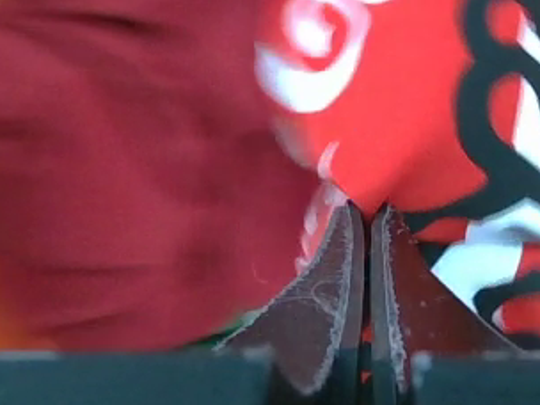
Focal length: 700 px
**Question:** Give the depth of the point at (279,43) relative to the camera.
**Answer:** 192 mm

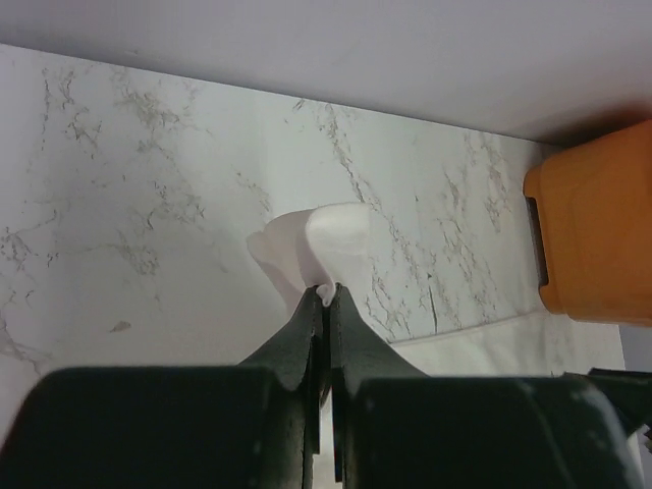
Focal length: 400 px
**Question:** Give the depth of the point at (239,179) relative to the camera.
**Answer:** 306 mm

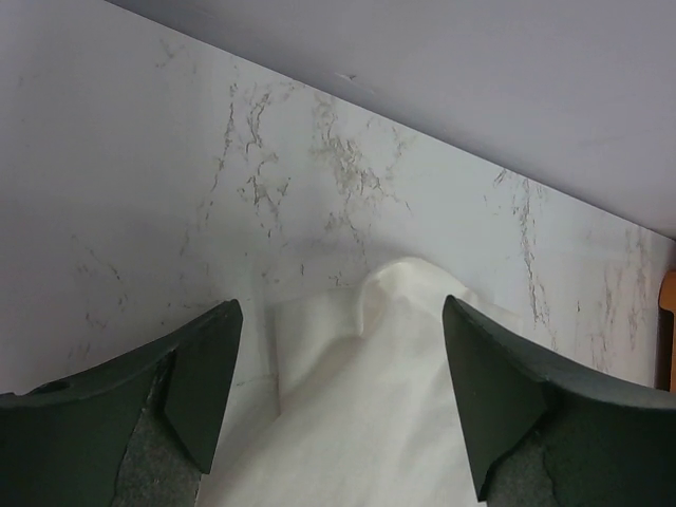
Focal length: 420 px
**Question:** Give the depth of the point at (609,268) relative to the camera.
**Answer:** 394 mm

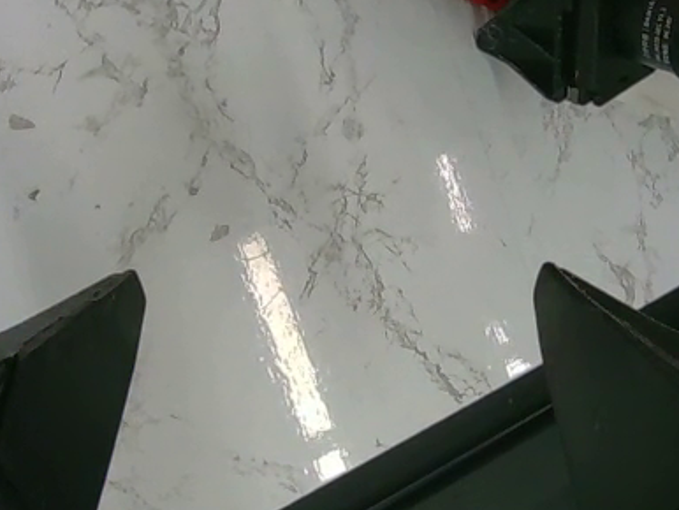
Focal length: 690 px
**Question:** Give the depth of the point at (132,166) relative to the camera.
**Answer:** 326 mm

